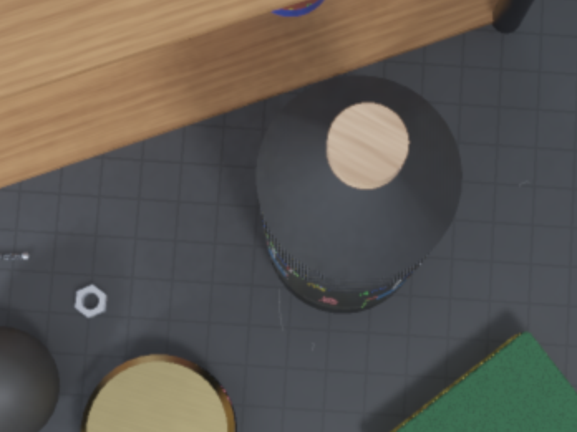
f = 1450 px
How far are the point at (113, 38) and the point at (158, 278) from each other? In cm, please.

21.2 cm or so.

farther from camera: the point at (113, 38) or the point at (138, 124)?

My answer is the point at (138, 124).

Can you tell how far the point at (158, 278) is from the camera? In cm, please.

That's 84.4 cm.

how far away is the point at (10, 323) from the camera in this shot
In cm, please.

The point at (10, 323) sits about 84.2 cm away.

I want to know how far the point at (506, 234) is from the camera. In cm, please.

It's about 84.6 cm away.

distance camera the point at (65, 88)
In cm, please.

Maybe 85.3 cm.

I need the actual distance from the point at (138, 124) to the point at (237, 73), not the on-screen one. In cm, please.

That's roughly 6.5 cm.

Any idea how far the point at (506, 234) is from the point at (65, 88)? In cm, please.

I get 27.2 cm.

